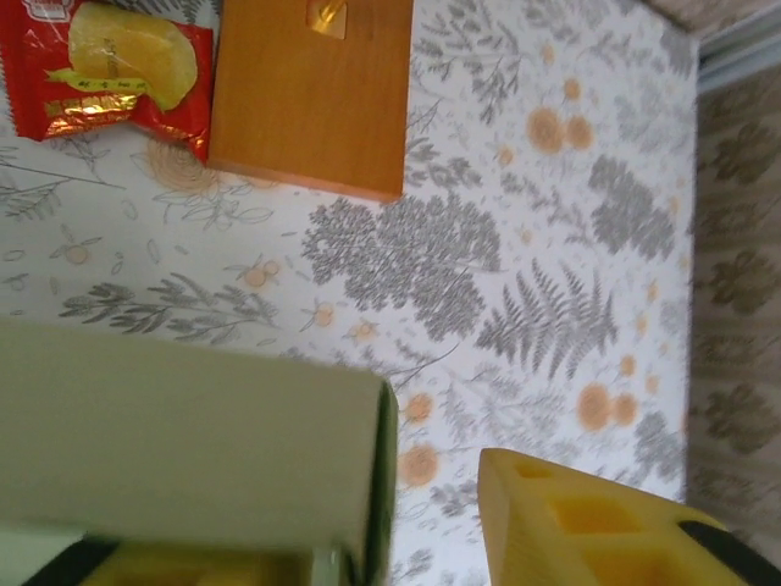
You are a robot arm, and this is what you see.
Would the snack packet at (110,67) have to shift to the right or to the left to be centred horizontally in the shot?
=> right
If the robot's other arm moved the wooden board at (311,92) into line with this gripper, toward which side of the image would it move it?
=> right
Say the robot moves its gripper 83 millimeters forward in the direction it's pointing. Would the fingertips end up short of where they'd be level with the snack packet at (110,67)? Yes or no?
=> yes
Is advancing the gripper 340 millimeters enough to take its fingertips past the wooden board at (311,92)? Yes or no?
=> yes
